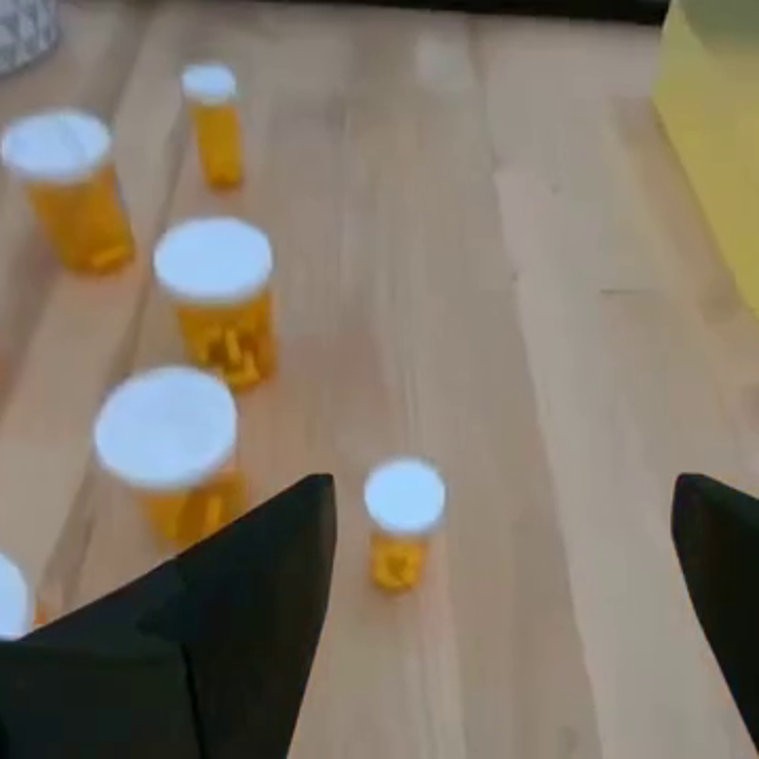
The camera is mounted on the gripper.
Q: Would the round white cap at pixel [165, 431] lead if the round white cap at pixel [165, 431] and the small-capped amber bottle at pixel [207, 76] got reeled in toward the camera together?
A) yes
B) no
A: A) yes
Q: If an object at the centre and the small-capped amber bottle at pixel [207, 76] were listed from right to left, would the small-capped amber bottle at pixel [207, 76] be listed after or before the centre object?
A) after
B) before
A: A) after
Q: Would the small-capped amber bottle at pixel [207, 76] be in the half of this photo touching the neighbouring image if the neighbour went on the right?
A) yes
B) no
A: B) no
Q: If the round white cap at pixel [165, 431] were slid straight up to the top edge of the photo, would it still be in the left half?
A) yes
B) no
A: A) yes
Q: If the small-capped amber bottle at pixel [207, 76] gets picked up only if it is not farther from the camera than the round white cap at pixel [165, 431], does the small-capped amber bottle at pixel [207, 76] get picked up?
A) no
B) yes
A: A) no
